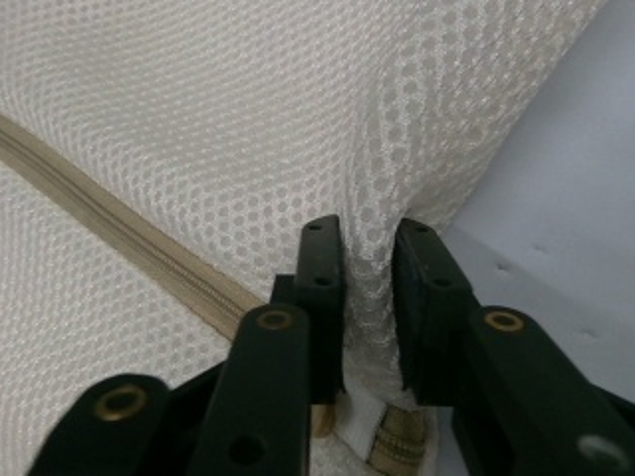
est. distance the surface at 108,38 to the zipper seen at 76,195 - 2.7 in.
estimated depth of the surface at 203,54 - 6.6 in.
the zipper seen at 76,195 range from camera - 6.8 in.
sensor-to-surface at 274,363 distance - 2.4 in.
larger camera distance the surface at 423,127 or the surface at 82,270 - The surface at 82,270.
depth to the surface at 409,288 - 3.3 in.
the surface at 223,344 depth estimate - 5.2 in.
